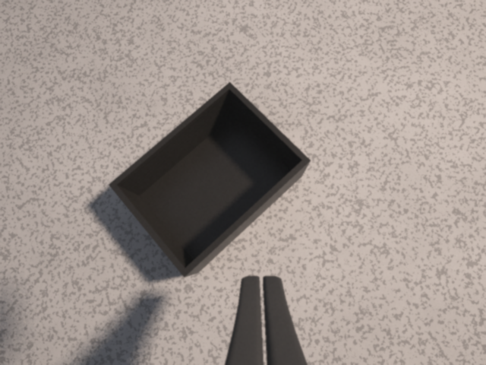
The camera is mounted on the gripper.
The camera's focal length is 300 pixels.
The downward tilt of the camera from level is 77 deg.
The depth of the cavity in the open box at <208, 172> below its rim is 31 mm.
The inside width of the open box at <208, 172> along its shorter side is 56 mm.
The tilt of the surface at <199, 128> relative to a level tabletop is 90 deg.
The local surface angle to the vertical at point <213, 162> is 90 deg.
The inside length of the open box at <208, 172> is 79 mm.
